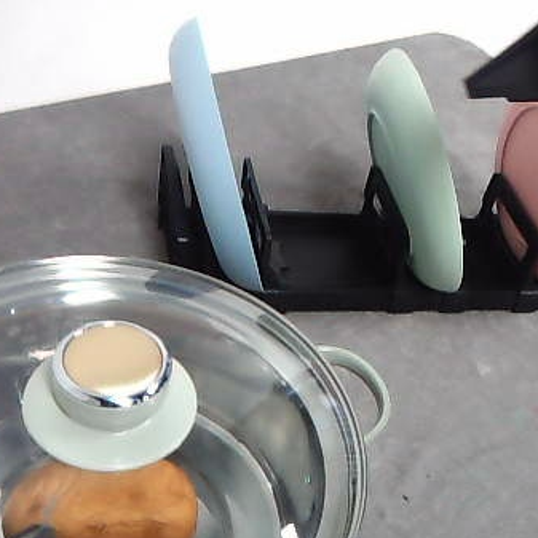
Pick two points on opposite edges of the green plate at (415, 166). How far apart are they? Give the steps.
Physical size ≈ 19.7 cm
Opposite edges: (382, 56), (440, 291)
Apparent size = √((440 − 382)² + (291 − 56)²) = 242 px
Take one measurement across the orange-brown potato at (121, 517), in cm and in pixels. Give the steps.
Physical size ≈ 9.4 cm
Opposite edges: (2, 519), (197, 516)
Apparent size = √((197 − 2)² + (519 − 516)²) = 195 px
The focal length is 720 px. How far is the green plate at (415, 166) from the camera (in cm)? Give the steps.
Depth = focal length × physical size / apparent size = 720 × 19.7 / 242 = 58.6 cm
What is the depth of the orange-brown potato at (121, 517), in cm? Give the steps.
Depth = focal length × physical size / apparent size = 720 × 9.4 / 195 = 34.7 cm
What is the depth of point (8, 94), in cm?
70.8
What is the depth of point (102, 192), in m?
0.66
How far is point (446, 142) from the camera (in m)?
0.86
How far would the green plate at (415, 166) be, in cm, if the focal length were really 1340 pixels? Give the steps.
Depth = focal length × physical size / apparent size = 1340 × 19.7 / 242 = 109.1 cm
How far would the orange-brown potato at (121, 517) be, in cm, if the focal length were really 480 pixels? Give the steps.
Depth = focal length × physical size / apparent size = 480 × 9.4 / 195 = 23.1 cm
